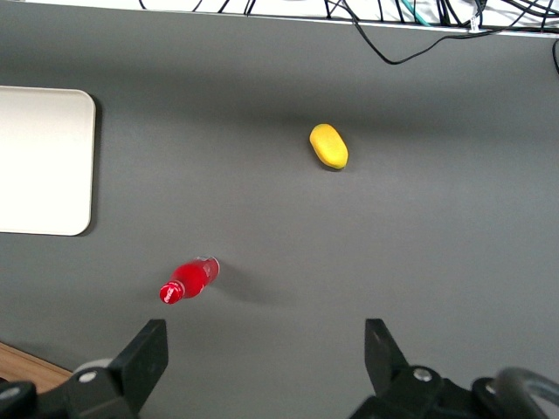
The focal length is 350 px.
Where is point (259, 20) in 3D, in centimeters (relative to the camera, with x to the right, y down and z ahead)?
(-4.5, -33.4, 62.4)

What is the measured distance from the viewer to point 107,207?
0.640 meters

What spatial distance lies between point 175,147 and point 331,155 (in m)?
0.283

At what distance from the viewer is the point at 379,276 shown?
63.5cm

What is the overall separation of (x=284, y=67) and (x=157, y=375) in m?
0.587

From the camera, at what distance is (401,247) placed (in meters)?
0.631

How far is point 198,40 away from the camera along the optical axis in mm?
626

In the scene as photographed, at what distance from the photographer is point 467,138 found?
24.60 inches

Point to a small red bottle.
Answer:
(188, 279)

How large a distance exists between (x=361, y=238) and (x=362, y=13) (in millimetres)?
405

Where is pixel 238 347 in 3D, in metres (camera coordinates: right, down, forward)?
(-0.086, 0.264, 0.649)

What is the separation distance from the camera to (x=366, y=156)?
24.69 inches

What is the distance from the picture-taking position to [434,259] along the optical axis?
0.632 meters

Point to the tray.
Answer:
(44, 156)

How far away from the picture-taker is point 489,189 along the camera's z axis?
24.65 inches

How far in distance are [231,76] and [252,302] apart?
1.365ft
